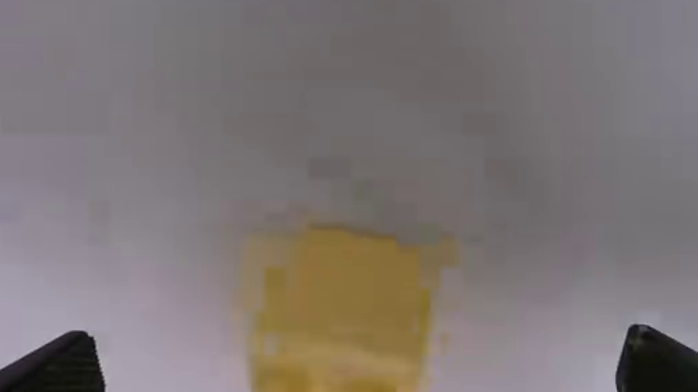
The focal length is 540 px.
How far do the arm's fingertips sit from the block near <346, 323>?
~1.4 cm
